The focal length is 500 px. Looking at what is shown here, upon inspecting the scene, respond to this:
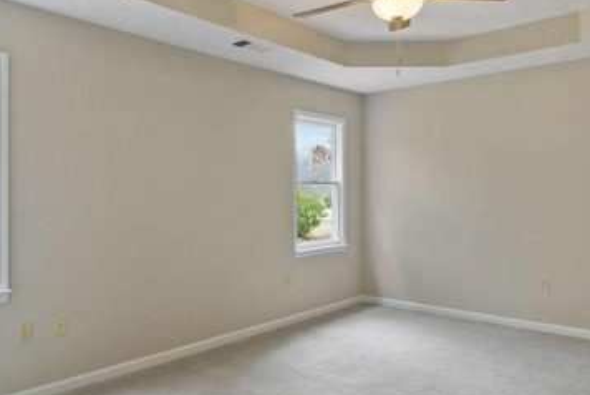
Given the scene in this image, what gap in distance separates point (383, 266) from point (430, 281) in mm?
559

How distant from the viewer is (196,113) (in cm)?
405

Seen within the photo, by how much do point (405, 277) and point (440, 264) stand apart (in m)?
0.44

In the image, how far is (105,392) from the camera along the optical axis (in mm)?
3165

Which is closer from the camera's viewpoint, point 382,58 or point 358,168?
point 382,58

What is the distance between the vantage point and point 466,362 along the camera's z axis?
395 centimetres

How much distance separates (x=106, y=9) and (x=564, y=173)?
13.6 ft

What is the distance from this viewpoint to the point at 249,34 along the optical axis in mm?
3687

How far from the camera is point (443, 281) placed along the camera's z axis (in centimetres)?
548

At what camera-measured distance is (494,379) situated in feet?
11.9

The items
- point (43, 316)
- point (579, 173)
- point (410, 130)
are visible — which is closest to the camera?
point (43, 316)

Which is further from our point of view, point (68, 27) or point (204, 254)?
point (204, 254)

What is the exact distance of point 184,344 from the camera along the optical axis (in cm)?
397

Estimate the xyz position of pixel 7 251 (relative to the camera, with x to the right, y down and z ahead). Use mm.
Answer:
(-1760, 329, 2891)

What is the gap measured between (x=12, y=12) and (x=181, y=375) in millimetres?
2657

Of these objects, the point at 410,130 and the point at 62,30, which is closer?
the point at 62,30

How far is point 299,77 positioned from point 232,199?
1524mm

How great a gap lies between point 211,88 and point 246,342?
222 cm

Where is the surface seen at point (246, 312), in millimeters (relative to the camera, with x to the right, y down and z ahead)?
(-463, 1049, 4540)

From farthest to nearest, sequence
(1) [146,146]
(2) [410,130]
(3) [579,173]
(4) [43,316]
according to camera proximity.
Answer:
(2) [410,130] → (3) [579,173] → (1) [146,146] → (4) [43,316]

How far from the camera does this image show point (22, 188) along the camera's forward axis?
9.72 feet

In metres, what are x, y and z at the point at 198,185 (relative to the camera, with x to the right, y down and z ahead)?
(-0.82, -0.11, 4.08)

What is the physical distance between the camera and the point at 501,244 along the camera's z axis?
5.14 m
